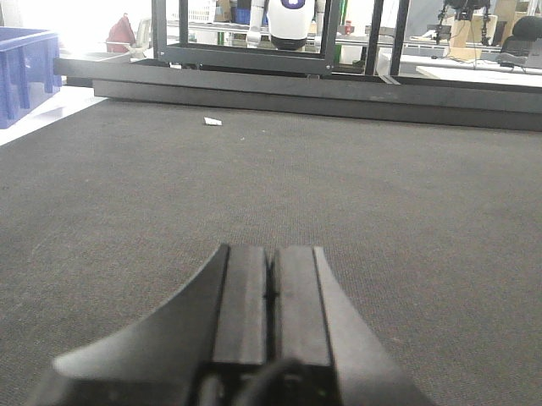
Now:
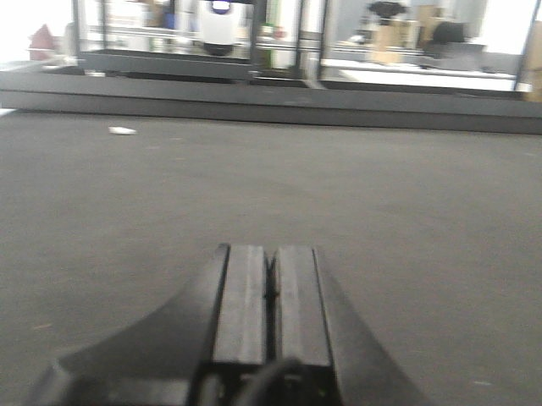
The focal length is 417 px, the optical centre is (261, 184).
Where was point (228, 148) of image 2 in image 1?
[316, 142]
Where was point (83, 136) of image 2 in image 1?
[176, 126]
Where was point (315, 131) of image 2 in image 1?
[402, 128]
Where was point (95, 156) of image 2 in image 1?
[190, 145]
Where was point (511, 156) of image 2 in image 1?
out of view
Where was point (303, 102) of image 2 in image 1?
[390, 98]
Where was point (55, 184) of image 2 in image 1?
[159, 170]
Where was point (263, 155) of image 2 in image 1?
[353, 150]
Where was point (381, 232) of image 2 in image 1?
[496, 237]
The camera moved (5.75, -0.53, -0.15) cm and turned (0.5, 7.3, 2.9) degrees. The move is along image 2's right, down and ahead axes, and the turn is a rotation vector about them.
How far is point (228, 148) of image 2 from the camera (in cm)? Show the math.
Same point in image 1: (316, 142)
Lens distortion: small
With the camera's turn undone = (316, 142) rotated by (-0.5, -7.3, -2.9) degrees = (260, 145)
Disparity in x = 260 - 228 = 32 px
Pixels from centre = 260 - 261 = -1 px
Depth = (focal length × move right - pixels from centre × move ahead) / disparity = (417 × 5.75 - (-1) × (-0.15)) / 32 = (2397.75 - 0.15) / 32 = 2397.6 / 32 = 74.9 cm
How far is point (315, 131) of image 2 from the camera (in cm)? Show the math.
Same point in image 1: (402, 128)
Lens distortion: small
With the camera's turn undone = (402, 128) rotated by (-0.5, -7.3, -2.9) degrees = (342, 128)
Disparity in x = 342 - 315 = 27 px
Pixels from centre = 342 - 261 = 81 px
Depth = (focal length × move right - pixels from centre × move ahead) / disparity = (417 × 5.75 - 81 × (-0.15)) / 27 = (2397.75 - (-12.15)) / 27 = 2409.9 / 27 = 89.3 cm
